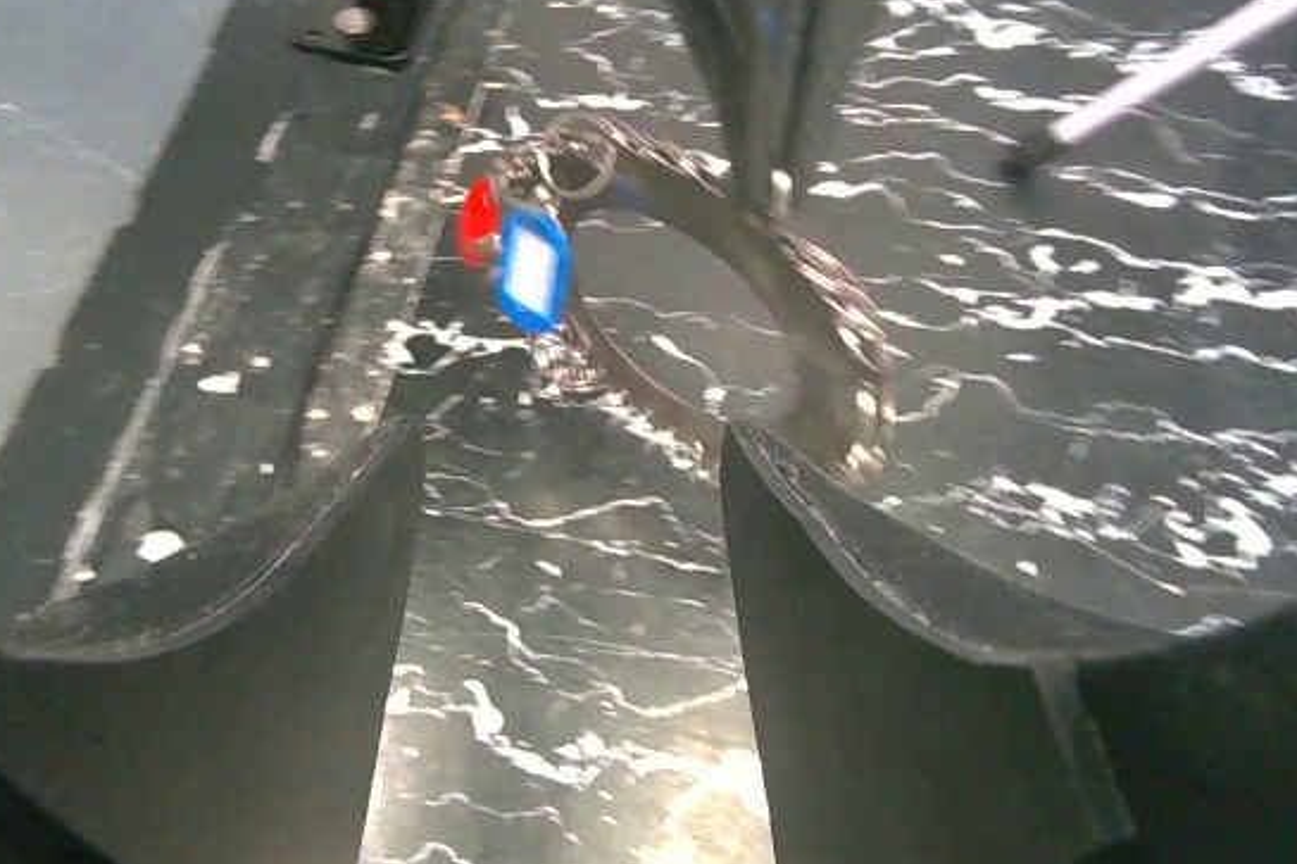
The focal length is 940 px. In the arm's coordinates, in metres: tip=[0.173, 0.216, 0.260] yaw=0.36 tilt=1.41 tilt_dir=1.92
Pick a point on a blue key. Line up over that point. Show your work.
Blue key: at (531, 270)
Spot straight below the gripper: (534, 706)
Gap right in the picture ≈ -0.007 m
Gap up in the picture ≈ 0.099 m
Picture right, in the arm's axes = (cos(yaw), sin(yaw)) = (cos(0.36), sin(0.36)) = (0.936, 0.352)
Picture up, in the arm's axes = (-sin(yaw), cos(yaw)) = (-0.352, 0.936)
Move = gap right × picture right + gap up × picture up = -0.007 × (0.936, 0.352) + 0.099 × (-0.352, 0.936) = (-0.041, 0.090) m
Target = tip + move = (0.173, 0.216) + (-0.041, 0.090) = (0.132, 0.306) m
Distance to move = √((-0.041)² + 0.090²) = 0.099 m
Lined up before the move (within 0.02 m)? 0.099 ≥ 0.02, so no
